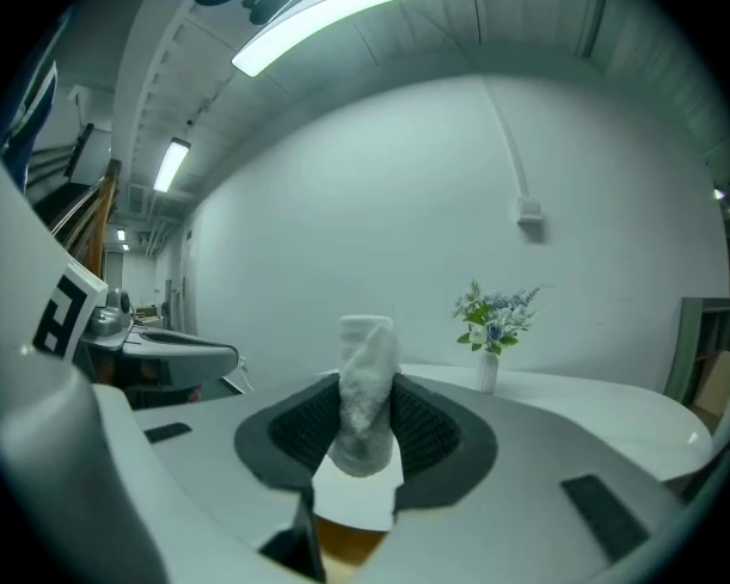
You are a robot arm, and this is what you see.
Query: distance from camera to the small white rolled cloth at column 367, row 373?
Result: Roughly 9.5cm
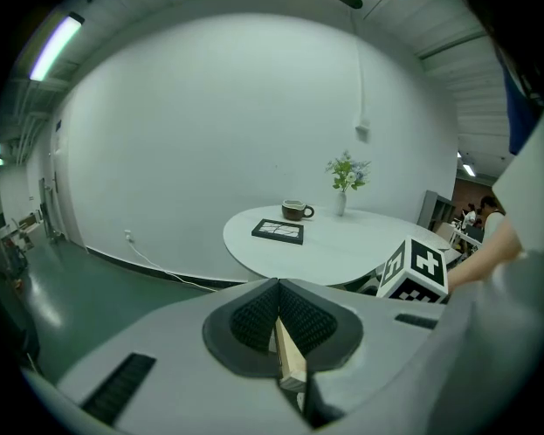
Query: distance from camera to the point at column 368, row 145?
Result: Roughly 70.5cm
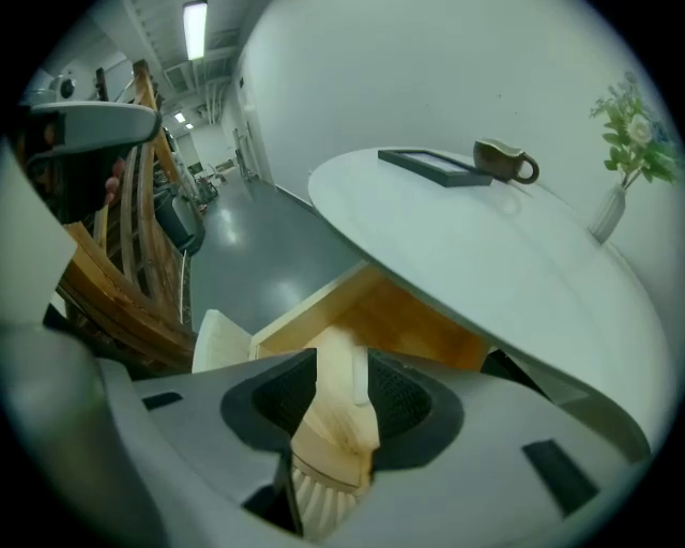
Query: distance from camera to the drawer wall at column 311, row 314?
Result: Roughly 23.2cm
